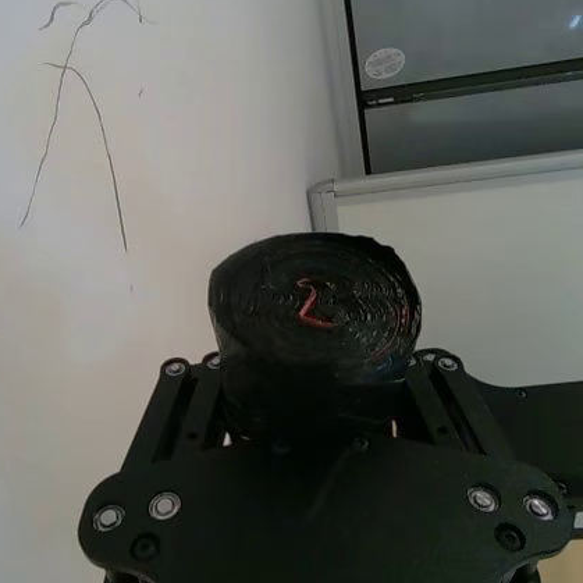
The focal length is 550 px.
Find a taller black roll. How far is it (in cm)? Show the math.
Location: (313, 312)
Endpoints: (219, 345), (419, 324)
Span in pixels = sqrt((419 - 219)^2 + (345 - 324)^2) = 201 px
Real span ≈ 4.6 cm
Distance from the camera = focal length * real span / span in pixels = 550 * 4.6 / 201 = 12.6 cm
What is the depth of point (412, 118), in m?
1.27
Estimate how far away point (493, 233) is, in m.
0.78
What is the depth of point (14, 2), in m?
0.23
